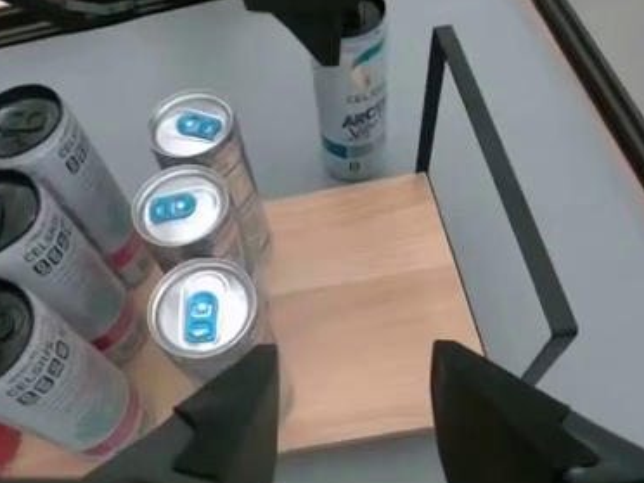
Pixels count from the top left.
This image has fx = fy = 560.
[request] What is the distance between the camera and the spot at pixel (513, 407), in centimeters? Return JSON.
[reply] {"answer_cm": 7.5}
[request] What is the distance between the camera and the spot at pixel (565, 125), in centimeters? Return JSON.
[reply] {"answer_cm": 52.8}
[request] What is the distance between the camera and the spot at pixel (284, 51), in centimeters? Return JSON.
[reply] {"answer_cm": 59.9}
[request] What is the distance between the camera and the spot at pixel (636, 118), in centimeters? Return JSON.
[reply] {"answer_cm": 50.5}
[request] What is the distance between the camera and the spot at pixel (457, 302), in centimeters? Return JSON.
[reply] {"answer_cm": 39.3}
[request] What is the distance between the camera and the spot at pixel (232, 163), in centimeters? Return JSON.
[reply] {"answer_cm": 32.8}
